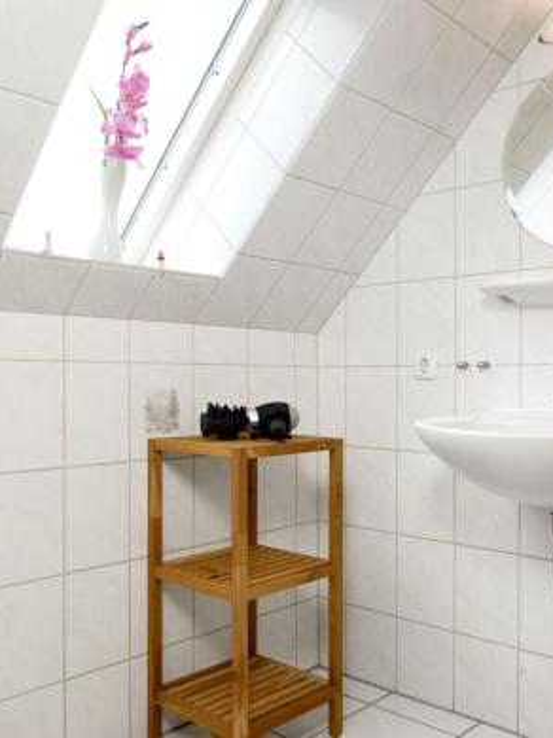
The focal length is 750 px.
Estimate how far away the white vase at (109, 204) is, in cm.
191.9
